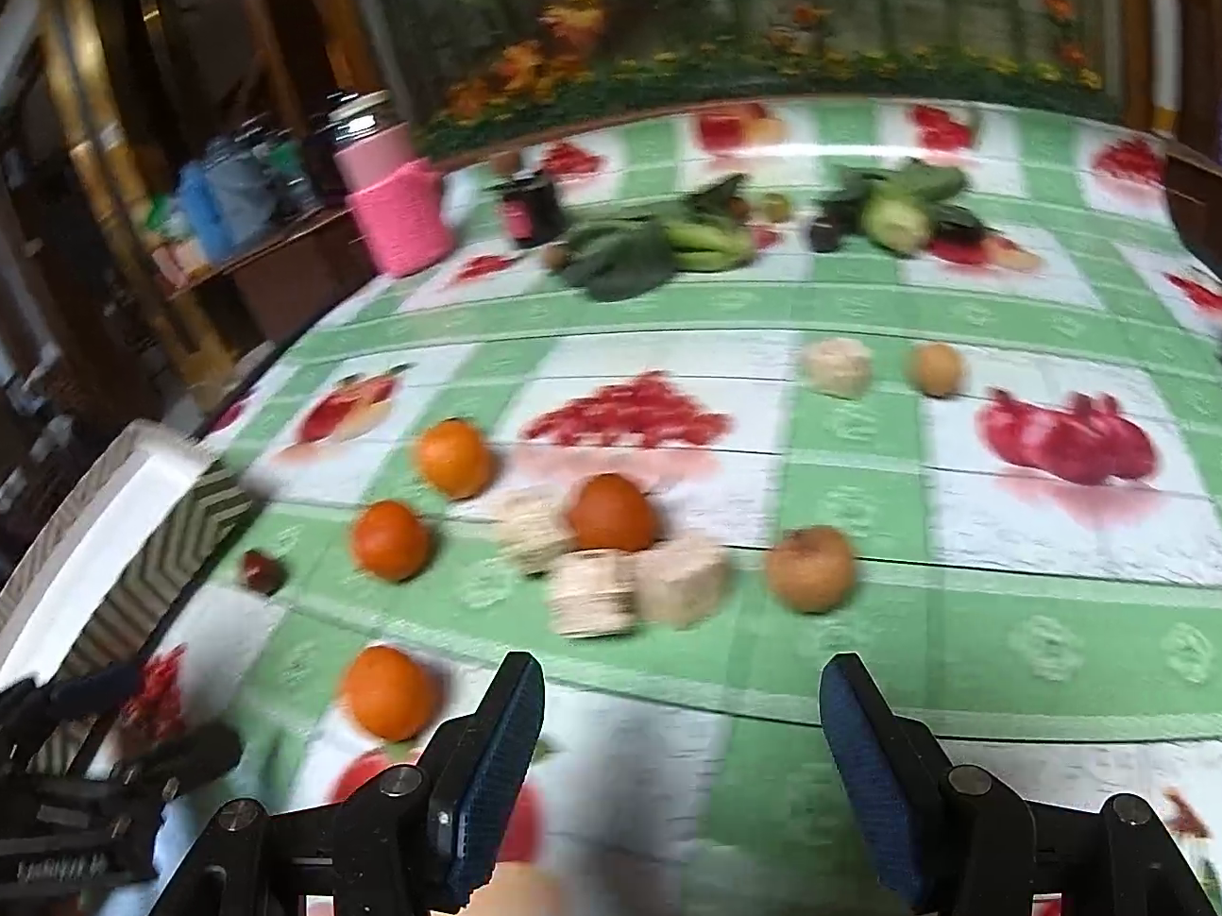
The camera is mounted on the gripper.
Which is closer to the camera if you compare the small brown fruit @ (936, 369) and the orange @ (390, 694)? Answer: orange
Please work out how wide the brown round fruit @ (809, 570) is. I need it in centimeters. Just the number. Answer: 2.7
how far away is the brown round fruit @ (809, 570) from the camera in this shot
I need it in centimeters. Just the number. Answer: 16.3
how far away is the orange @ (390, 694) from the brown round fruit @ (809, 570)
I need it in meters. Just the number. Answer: 0.131
